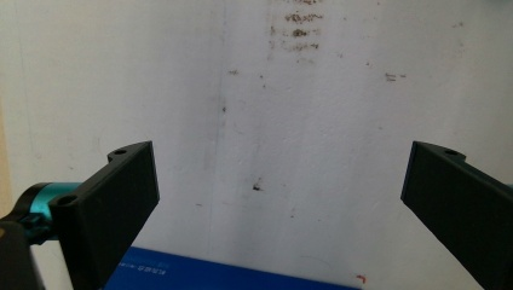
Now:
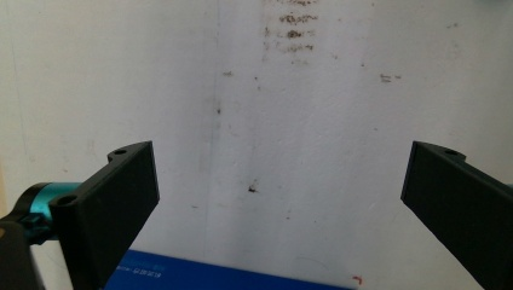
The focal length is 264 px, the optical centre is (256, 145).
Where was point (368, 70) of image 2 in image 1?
[373, 69]
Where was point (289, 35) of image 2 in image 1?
[295, 34]
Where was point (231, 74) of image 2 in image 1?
[237, 72]
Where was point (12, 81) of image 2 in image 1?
[20, 79]
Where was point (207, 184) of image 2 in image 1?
[212, 182]
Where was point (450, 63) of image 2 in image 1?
[455, 62]
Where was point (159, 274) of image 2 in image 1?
[163, 272]
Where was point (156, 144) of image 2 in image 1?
[160, 143]
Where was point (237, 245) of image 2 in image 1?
[241, 243]
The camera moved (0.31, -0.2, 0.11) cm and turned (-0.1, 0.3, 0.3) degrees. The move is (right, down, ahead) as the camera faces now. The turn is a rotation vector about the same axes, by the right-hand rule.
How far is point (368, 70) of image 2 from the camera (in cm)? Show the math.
In image 1: (373, 69)
Lens distortion: small
Without the rotation = (373, 69) rotated by (0.1, -0.3, -0.3) degrees = (371, 68)
Disparity in x = 371 - 368 = 3 px, too small to triangulate
Depth by eye ≈ 20.7 cm
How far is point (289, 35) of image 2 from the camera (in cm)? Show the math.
In image 1: (295, 34)
Lens distortion: small
Without the rotation = (295, 34) rotated by (0.1, -0.3, -0.3) degrees = (293, 33)
Disparity in x = 293 - 289 = 4 px, too small to triangulate
Depth by eye ≈ 20.5 cm
